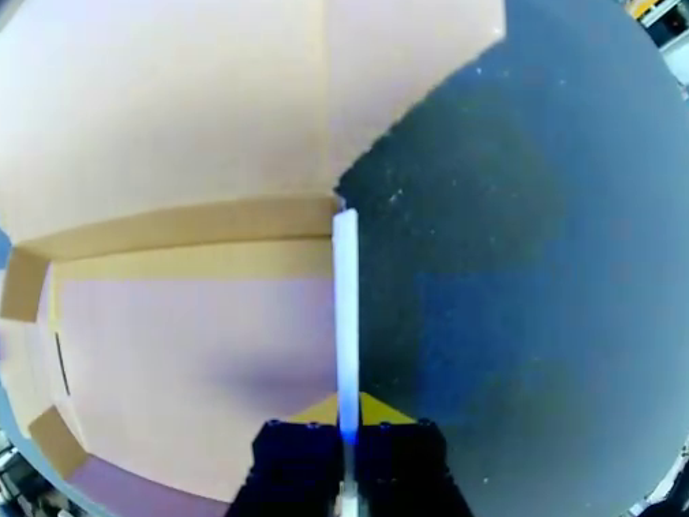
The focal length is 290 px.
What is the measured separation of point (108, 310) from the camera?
0.347ft

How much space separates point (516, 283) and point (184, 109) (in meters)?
0.174

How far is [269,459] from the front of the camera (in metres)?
0.061

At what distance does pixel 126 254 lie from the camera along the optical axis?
107mm

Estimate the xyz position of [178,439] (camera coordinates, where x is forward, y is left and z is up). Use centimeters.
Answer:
(10.5, 8.5, -8.9)

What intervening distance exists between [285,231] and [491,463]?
145 millimetres

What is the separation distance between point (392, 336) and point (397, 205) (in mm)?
50

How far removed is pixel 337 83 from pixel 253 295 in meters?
0.098

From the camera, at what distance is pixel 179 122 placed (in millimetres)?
113

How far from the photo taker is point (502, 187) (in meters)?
0.106

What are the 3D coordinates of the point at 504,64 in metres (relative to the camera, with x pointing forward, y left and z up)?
(0.110, -0.085, 0.107)

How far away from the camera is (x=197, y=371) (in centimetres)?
10.5

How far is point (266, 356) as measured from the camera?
0.104 meters

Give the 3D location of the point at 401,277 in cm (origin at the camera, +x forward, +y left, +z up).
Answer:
(10.5, -2.1, -0.7)

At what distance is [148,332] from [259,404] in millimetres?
64

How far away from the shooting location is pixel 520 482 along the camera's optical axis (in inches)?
3.85

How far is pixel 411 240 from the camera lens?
0.348 ft
